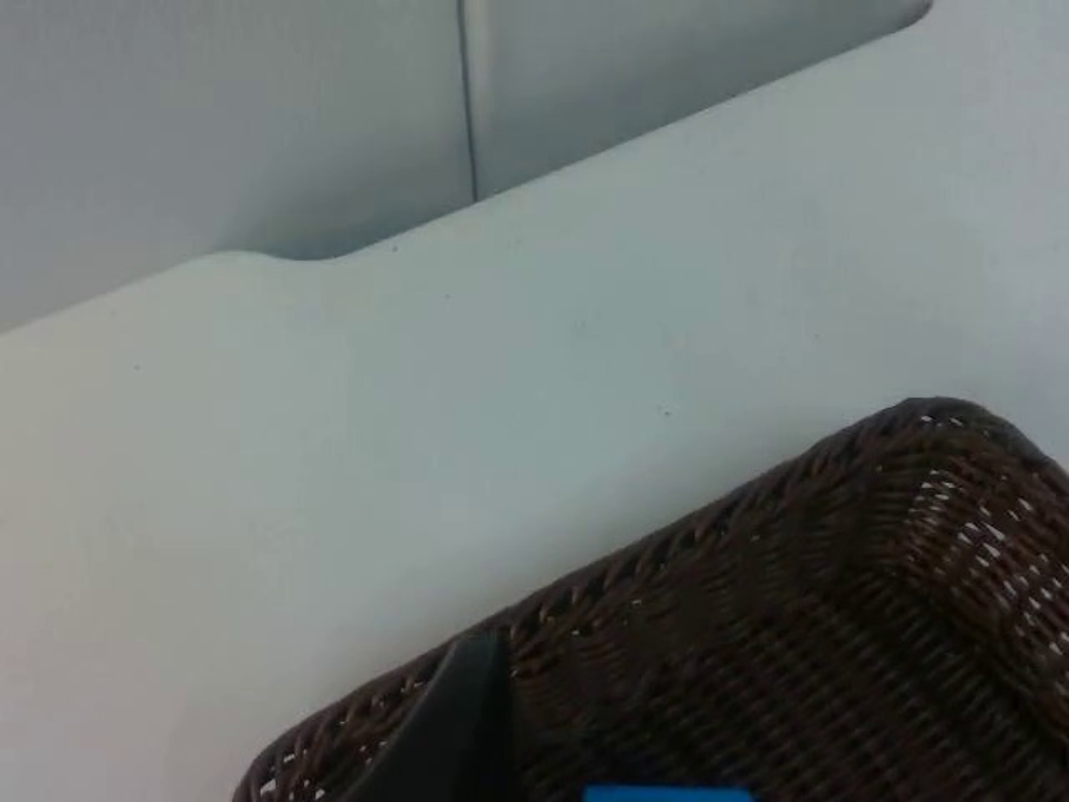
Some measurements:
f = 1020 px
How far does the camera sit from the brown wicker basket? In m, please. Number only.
0.380
